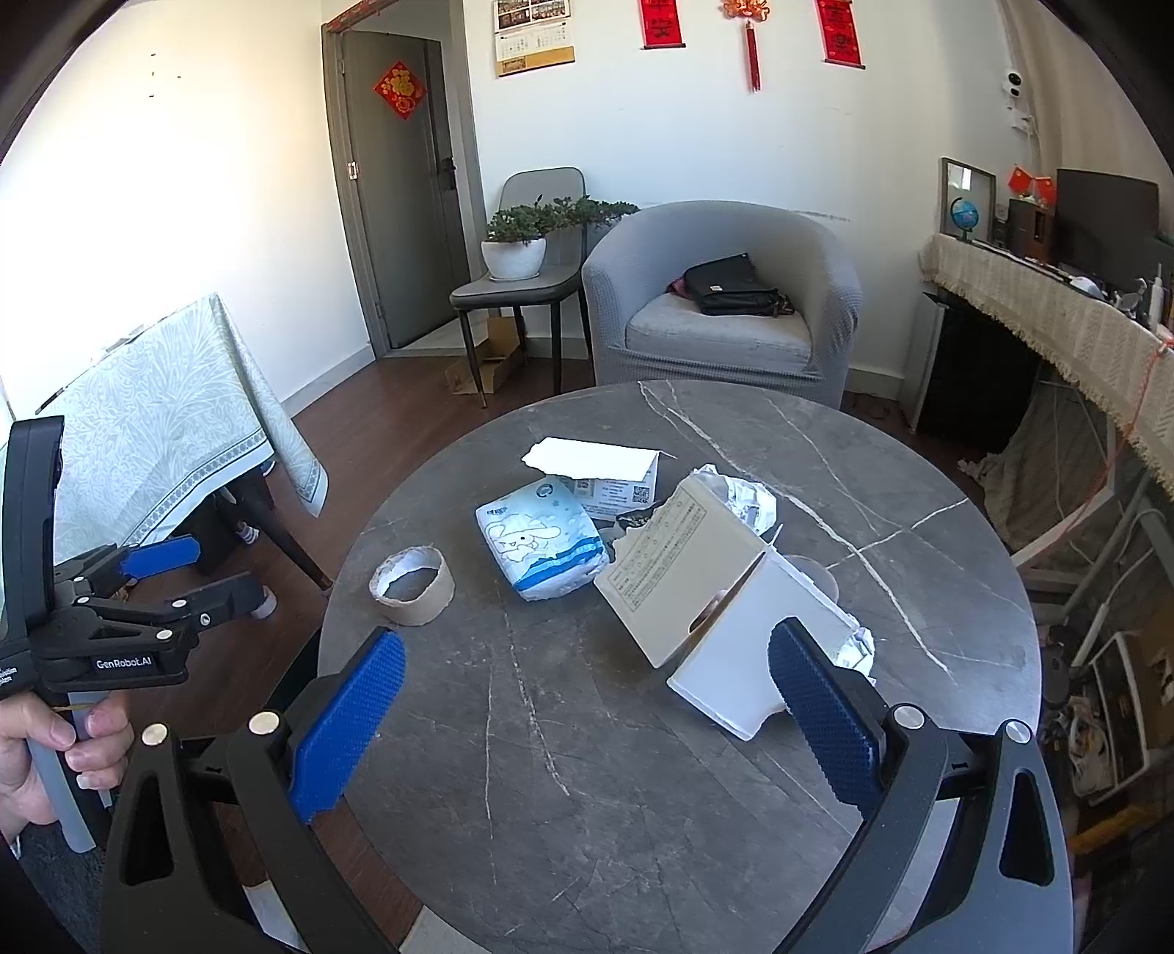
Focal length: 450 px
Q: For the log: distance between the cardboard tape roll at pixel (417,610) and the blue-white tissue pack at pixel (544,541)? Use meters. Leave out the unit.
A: 0.081
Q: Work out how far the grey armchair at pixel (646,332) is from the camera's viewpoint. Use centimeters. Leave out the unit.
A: 109.0
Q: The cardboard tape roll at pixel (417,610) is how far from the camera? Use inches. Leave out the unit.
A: 9.1
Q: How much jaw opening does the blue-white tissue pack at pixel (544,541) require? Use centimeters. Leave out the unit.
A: 5.7
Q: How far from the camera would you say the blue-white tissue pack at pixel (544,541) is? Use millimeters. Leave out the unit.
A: 246
